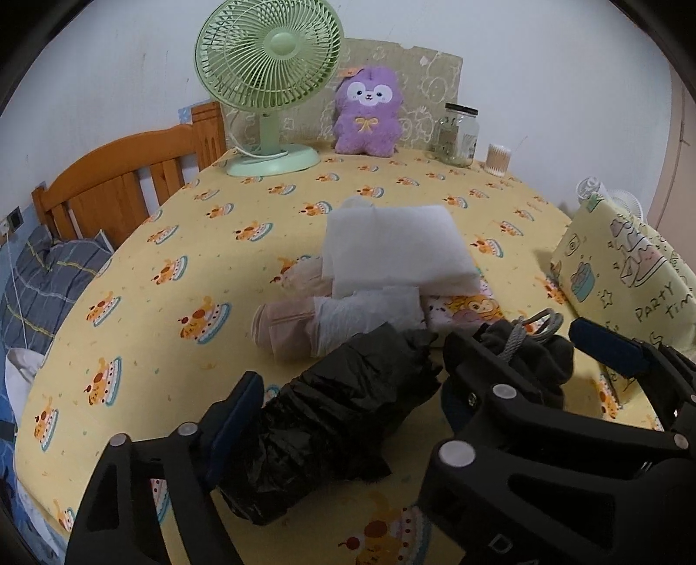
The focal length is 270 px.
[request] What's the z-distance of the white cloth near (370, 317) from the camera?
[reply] 133 mm.
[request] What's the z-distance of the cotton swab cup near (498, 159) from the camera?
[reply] 462 mm.
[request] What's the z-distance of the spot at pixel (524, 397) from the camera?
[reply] 62 mm.
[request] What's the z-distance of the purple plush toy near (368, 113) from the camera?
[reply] 418 mm.
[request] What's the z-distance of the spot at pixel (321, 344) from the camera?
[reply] 134 mm.
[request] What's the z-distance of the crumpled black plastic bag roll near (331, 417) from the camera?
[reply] 89 mm.
